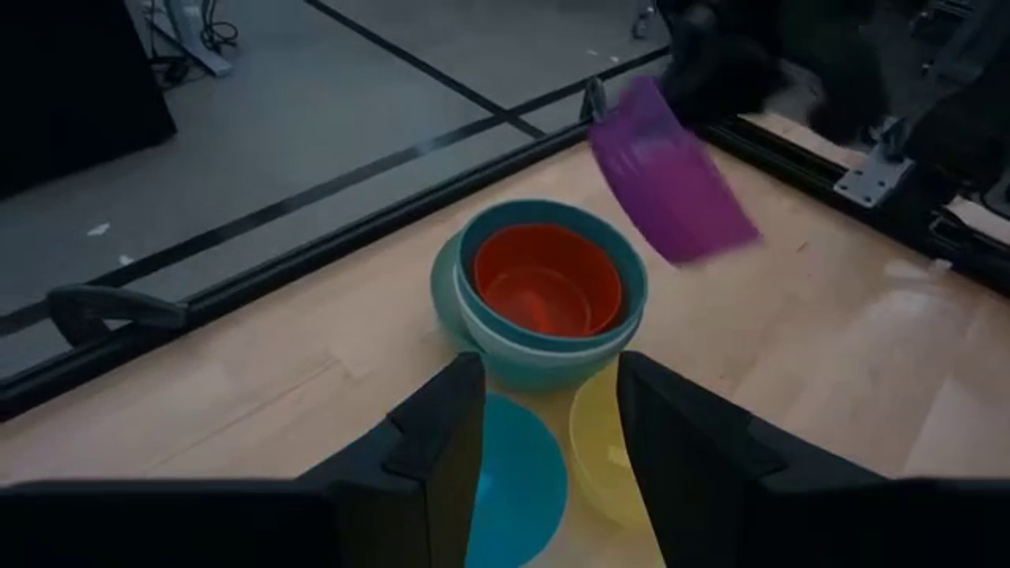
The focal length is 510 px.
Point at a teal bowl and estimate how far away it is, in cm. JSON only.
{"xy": [521, 212], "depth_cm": 43.3}
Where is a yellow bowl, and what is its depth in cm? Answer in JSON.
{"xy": [605, 475], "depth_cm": 37.8}
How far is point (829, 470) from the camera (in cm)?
6.0
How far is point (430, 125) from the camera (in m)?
2.165
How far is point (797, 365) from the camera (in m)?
0.473
